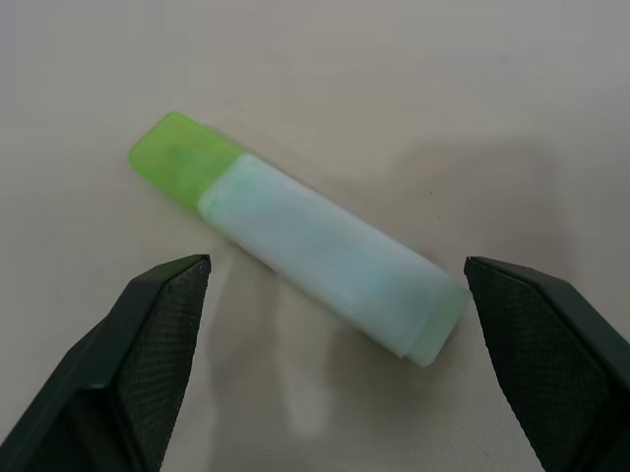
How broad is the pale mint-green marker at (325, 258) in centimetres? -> 2.5 centimeters
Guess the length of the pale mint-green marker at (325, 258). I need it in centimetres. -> 10.7 centimeters
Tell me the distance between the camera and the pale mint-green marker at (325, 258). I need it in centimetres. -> 10.2 centimeters
